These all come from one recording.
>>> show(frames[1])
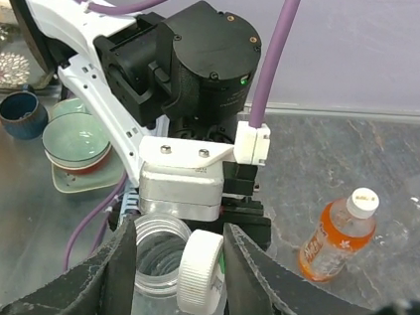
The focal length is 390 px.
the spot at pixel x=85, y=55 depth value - 39 cm
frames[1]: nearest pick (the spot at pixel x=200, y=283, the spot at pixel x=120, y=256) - The spot at pixel x=120, y=256
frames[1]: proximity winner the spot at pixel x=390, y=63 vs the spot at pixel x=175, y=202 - The spot at pixel x=175, y=202
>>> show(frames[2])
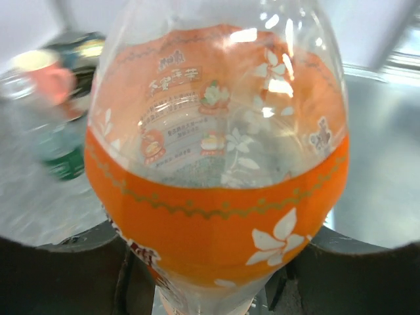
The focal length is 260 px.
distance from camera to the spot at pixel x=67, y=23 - 87 cm
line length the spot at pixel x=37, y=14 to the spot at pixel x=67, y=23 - 10 cm
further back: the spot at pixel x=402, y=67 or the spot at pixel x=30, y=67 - The spot at pixel x=402, y=67
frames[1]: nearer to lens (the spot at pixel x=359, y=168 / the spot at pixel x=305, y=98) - The spot at pixel x=359, y=168
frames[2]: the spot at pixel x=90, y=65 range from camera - 66 cm
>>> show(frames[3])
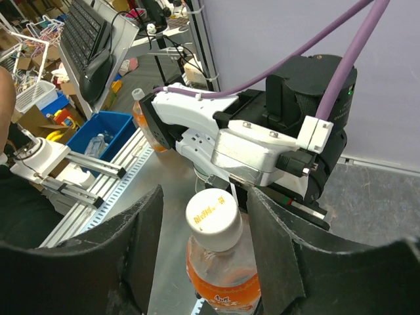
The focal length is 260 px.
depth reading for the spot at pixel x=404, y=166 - 63 cm
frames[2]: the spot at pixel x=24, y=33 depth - 75 cm
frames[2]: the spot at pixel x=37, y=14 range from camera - 77 cm
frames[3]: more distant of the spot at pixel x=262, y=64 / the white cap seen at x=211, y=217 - The spot at pixel x=262, y=64
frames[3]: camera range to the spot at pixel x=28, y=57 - 267 cm
